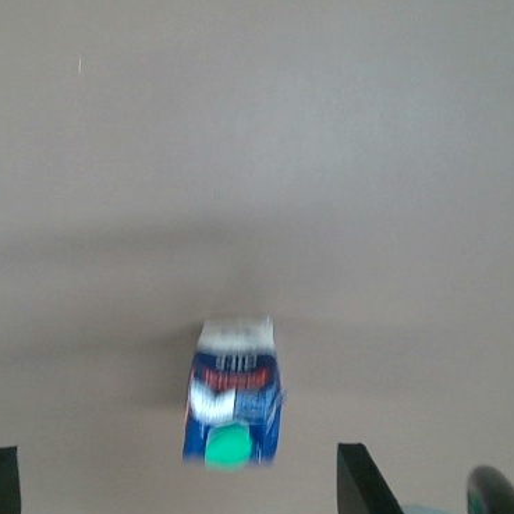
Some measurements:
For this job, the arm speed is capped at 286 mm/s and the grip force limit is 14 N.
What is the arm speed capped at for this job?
286 mm/s
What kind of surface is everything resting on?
It is a plain, smooth, greyish-beige surface.
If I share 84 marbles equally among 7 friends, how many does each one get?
Each friend gets 12 marbles.
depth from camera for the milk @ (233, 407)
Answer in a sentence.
The depth is 395mm.
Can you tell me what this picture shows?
A small, slightly blurry carton lies on a plain surface, with dark gripper parts visible along the bottom edge.
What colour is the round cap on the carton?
Green
